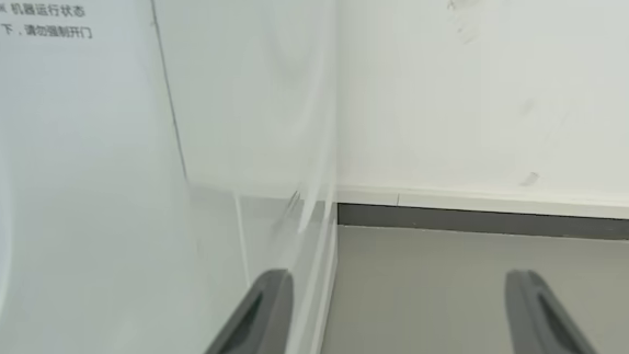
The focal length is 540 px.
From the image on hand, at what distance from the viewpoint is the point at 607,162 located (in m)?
0.804

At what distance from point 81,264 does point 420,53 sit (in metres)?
0.642

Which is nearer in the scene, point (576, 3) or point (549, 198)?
point (576, 3)

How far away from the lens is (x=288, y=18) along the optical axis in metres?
0.411

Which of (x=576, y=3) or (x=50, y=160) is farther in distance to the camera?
(x=576, y=3)

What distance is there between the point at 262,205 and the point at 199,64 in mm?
125

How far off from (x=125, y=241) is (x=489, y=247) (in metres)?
0.727

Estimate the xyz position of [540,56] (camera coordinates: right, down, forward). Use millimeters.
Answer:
(320, -173, 757)

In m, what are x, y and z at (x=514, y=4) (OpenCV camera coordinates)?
(0.272, -0.235, 0.741)

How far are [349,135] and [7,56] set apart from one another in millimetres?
686

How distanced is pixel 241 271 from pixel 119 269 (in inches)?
2.75

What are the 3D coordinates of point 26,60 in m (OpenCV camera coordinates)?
(-0.096, -0.038, 0.201)

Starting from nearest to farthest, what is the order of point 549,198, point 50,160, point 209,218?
1. point 50,160
2. point 209,218
3. point 549,198

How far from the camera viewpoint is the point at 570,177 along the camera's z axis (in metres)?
0.824

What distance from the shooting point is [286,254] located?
1.393ft

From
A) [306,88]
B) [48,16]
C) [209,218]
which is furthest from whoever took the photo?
[306,88]

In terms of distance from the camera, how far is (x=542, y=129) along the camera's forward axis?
0.800 metres

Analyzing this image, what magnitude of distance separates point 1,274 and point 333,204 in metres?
0.513

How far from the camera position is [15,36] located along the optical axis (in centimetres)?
19.7

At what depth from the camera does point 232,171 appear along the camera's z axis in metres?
0.277

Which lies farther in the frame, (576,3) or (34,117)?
(576,3)

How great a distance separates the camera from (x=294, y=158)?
444 mm

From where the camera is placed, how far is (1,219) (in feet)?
0.852
